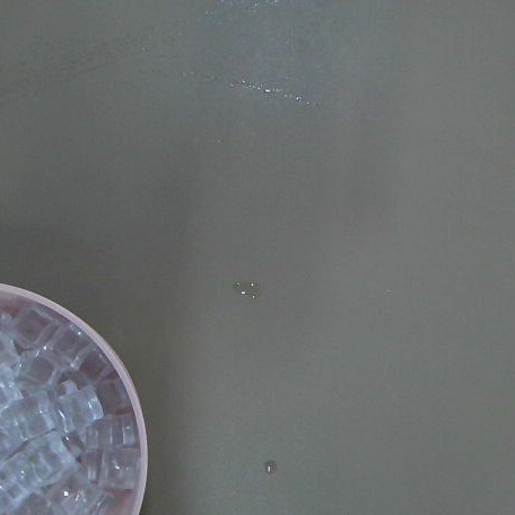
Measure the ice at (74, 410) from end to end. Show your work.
Physical size ≈ 2.4 cm
Endpoints: (60, 416), (98, 402)
Size in the image = sqrt((98 - 60)^2 + (416 - 402)^2) = 40 px
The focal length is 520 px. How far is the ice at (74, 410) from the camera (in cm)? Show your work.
Distance = focal length * physical size / size in the image = 520 * 2.4 / 40 = 31.2 cm
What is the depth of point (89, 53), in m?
0.395
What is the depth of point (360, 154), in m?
0.409
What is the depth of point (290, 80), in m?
0.407
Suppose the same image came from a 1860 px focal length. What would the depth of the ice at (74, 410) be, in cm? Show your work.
Distance = focal length * physical size / size in the image = 1860 * 2.4 / 40 = 111.6 cm
